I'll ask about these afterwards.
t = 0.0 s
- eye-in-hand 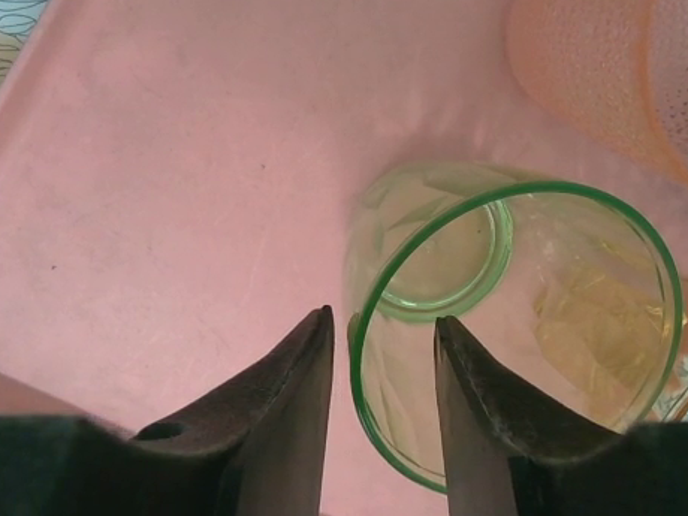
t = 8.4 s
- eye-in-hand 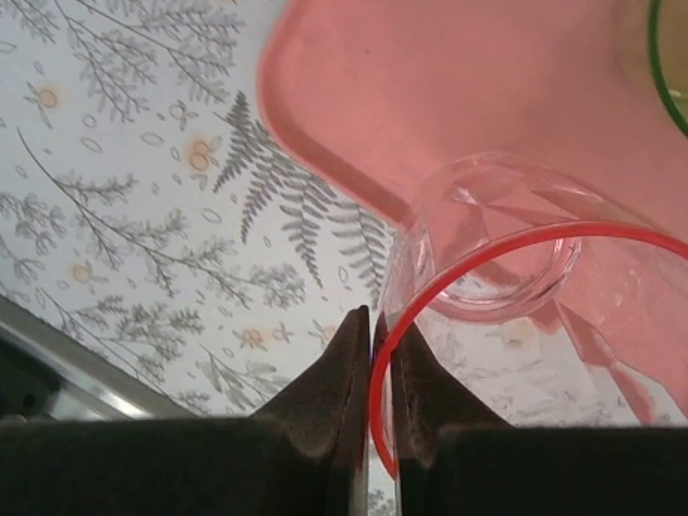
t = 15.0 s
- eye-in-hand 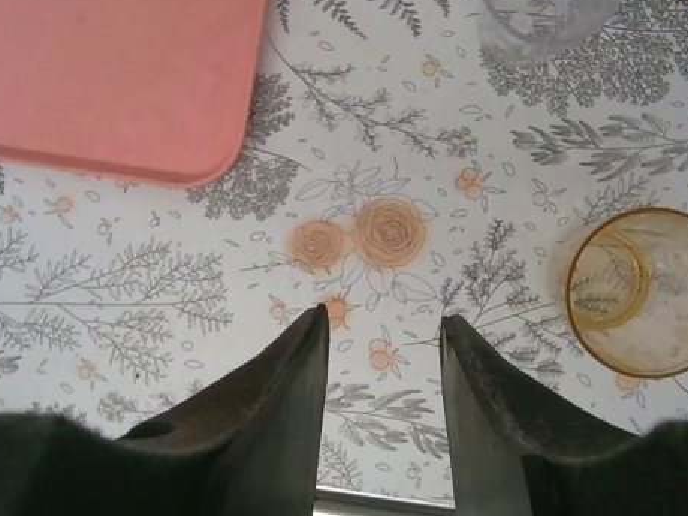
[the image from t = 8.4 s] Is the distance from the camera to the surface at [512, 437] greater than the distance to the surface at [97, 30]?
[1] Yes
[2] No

[2] No

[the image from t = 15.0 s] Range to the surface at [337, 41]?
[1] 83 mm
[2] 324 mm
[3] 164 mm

[2] 324 mm

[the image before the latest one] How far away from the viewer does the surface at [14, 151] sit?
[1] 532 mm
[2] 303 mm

[2] 303 mm

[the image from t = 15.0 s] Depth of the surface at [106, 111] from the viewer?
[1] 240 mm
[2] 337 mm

[2] 337 mm

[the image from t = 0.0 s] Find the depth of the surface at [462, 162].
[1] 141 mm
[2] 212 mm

[2] 212 mm

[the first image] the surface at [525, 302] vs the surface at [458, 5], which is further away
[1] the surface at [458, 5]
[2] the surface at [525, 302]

[2] the surface at [525, 302]

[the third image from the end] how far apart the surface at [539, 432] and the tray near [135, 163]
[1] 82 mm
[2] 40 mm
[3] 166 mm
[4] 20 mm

[3] 166 mm

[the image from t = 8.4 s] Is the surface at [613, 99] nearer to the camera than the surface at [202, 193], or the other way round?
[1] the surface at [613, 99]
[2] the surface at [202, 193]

[1] the surface at [613, 99]

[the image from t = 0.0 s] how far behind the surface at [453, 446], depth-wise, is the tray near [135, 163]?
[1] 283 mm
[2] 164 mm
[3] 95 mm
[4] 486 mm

[3] 95 mm

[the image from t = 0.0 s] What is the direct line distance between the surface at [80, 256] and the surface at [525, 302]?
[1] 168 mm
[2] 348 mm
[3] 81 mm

[1] 168 mm

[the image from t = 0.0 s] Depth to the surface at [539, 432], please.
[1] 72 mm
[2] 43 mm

[1] 72 mm

